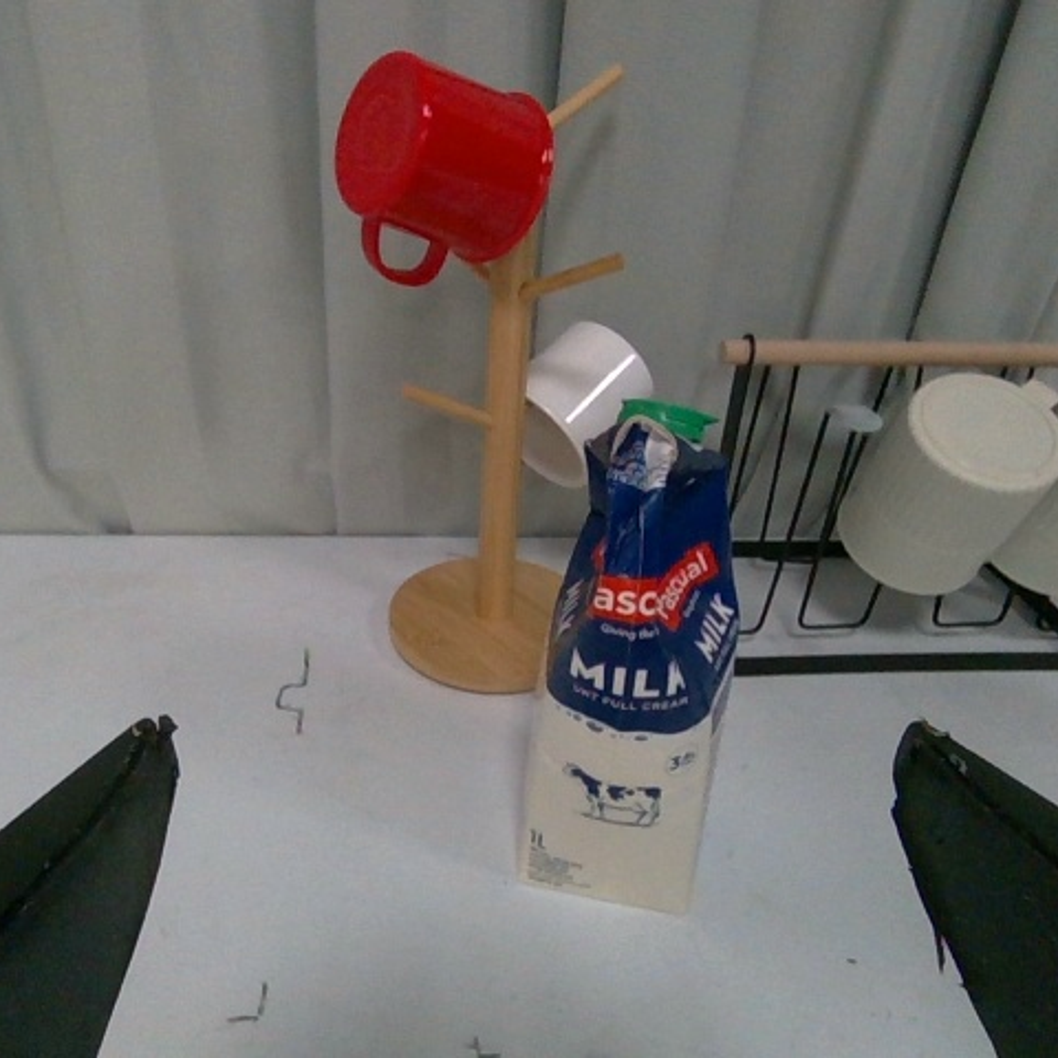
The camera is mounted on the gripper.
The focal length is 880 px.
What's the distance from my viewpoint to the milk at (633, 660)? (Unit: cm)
Depth: 29.9 centimetres.
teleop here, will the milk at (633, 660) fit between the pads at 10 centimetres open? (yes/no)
yes
